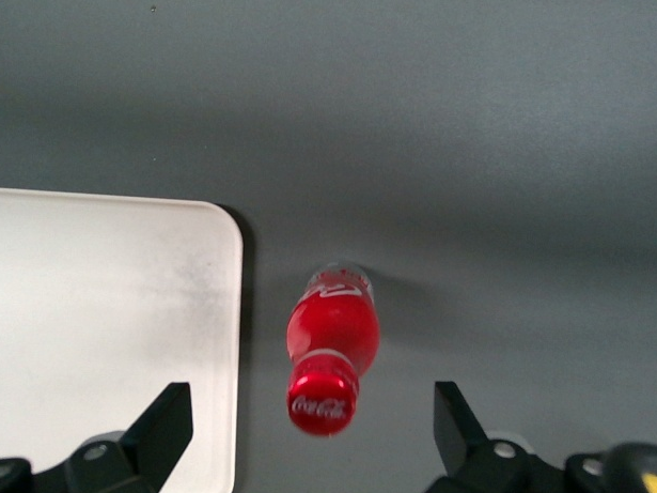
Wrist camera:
farther item, the tray located at <94, 312> vs the coke bottle located at <332, 332> - The tray
range the tray located at <94, 312> to pixel <133, 287> - 41 mm
pixel <104, 357> depth value - 347 mm
distance camera to pixel <576, 169> - 315 mm
